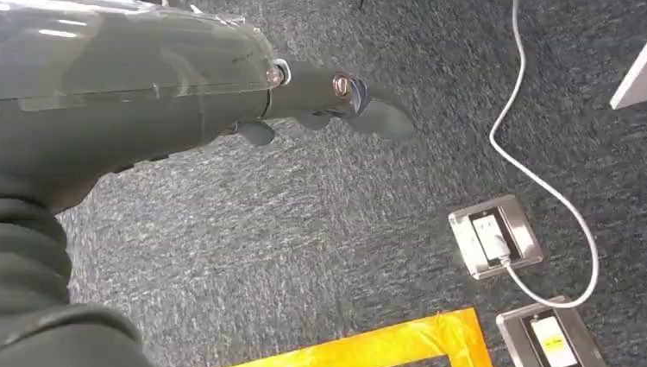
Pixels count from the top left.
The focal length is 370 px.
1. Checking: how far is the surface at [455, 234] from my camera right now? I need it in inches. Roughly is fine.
23 in.
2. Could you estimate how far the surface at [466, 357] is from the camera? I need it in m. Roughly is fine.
The camera is 0.53 m from the surface at [466, 357].
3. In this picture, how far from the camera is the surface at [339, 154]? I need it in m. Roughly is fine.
Roughly 0.67 m.
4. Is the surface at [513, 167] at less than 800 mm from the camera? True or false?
True.
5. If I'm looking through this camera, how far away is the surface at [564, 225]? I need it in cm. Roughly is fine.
Around 56 cm.
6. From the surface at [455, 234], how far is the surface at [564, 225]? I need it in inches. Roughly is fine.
About 6 in, straight-line.
